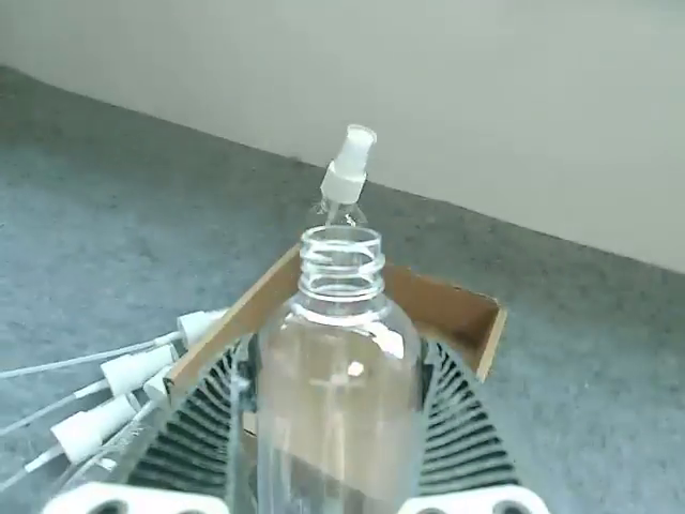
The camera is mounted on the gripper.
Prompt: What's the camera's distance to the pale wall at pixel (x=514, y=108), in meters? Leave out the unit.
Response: 0.400

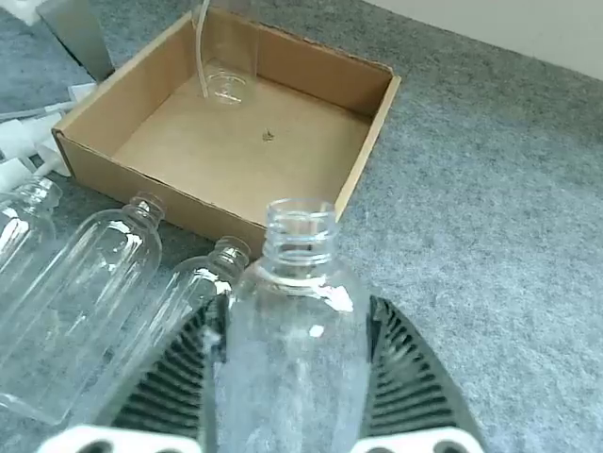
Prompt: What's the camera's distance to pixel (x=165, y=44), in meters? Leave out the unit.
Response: 0.275

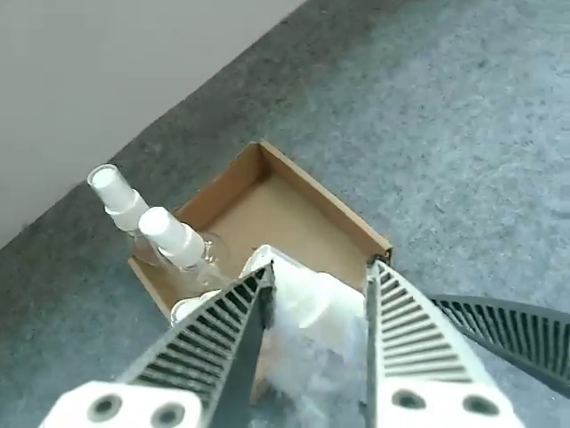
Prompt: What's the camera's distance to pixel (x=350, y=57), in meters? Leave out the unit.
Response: 0.423

